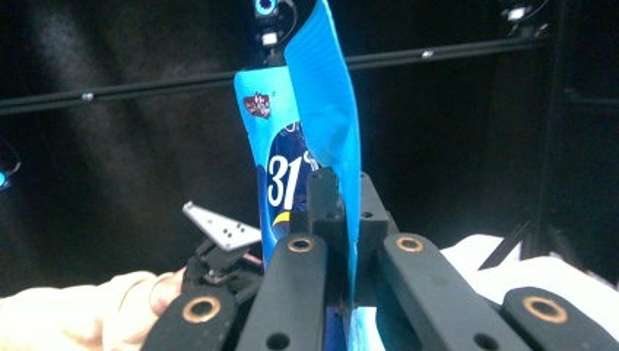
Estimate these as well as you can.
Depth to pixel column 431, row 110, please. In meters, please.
It's about 1.228m away.
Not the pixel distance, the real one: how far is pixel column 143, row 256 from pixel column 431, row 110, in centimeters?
Roughly 122.6cm in a straight line.
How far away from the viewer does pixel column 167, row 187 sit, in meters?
Close to 1.121m.
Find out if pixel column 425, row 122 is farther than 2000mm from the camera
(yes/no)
No
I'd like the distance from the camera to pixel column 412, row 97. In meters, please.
About 1.197m from the camera.
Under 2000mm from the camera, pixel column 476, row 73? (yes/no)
Yes
